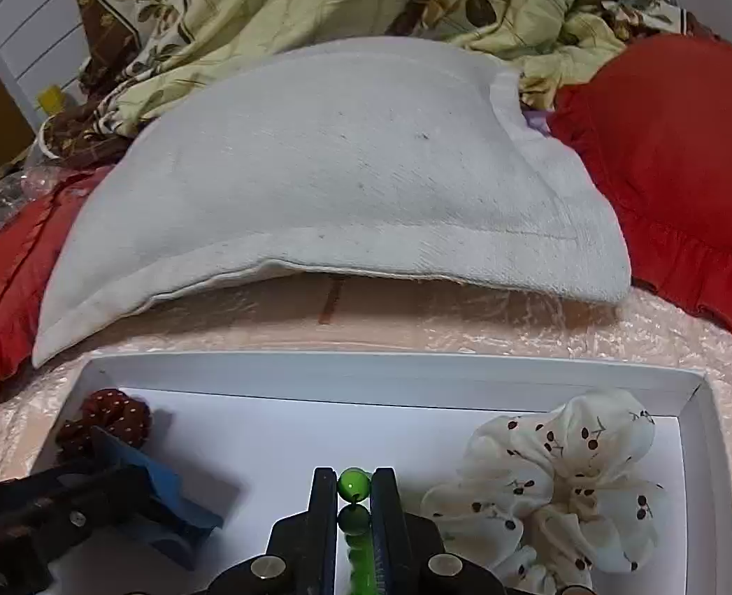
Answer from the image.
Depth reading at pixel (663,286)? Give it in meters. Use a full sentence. From where the picture was taken, pixel (663,286) is about 0.195 m away.
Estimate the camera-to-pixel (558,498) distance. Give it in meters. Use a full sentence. Pixel (558,498) lies at roughly 0.121 m from the camera.
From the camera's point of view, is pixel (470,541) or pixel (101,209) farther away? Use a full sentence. Given pixel (101,209) and pixel (470,541), the farther one from the lens is pixel (101,209).
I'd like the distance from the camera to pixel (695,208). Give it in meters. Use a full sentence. The camera sees pixel (695,208) at a depth of 0.192 m.
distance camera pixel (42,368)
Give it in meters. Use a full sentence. The range from the camera to pixel (42,368) is 0.306 m.
